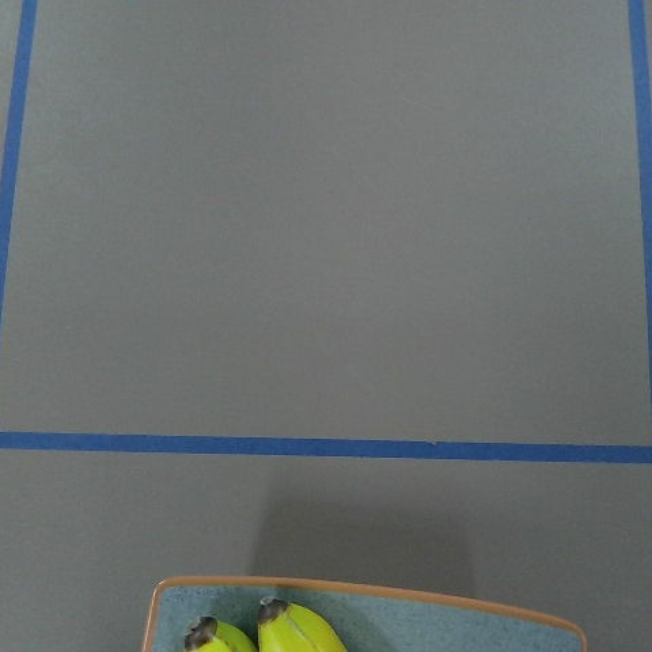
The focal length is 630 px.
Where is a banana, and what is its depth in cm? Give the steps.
Position in the image: (290, 628)
Endpoints: (258, 624), (330, 624)
Size in the image = 330 - 258 = 72 px
True size ≈ 3.5 cm
Depth = focal length * true size / size in the image = 630 * 3.5 / 72 = 30.6 cm
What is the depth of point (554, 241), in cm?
39.0
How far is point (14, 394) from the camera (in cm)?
38.3
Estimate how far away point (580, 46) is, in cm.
40.9
